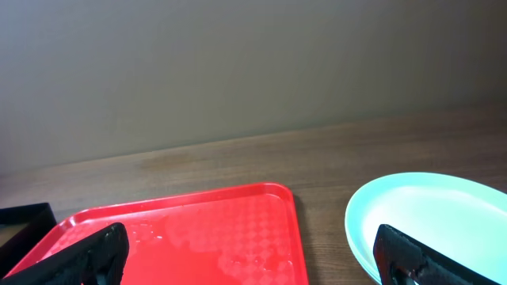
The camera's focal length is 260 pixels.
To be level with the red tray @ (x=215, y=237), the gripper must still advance 194 millimetres.
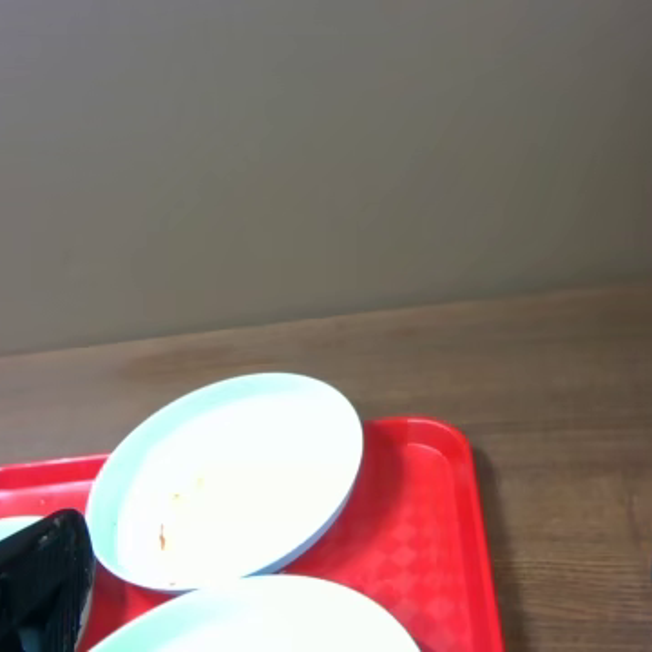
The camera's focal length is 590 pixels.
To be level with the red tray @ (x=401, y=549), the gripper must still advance 176 millimetres.
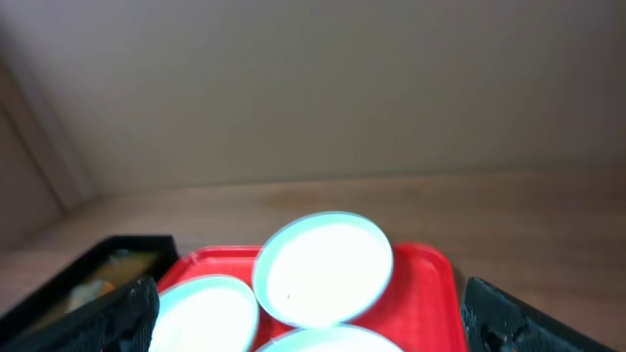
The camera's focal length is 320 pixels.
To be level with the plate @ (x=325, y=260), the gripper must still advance 285 millimetres.
